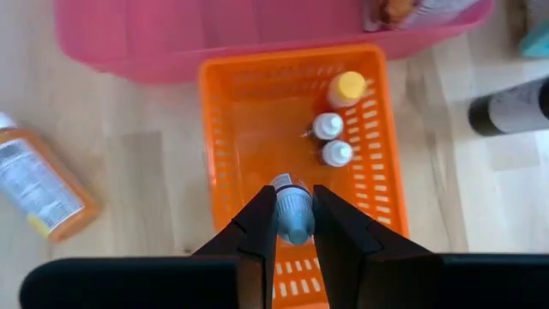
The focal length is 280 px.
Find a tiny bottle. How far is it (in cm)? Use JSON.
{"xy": [292, 210], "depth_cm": 9.6}
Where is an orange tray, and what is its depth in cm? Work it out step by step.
Location: (215, 172)
Opposite edges: (208, 158), (394, 138)
Apparent size = sqrt((394 - 208)^2 + (158 - 138)^2) = 187 px
Real size: about 11.1 cm
Depth = focal length * real size / apparent size = 280 * 11.1 / 187 = 16.6 cm
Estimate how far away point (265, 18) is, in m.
0.225
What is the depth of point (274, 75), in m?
0.183
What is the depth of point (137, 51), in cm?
21.8
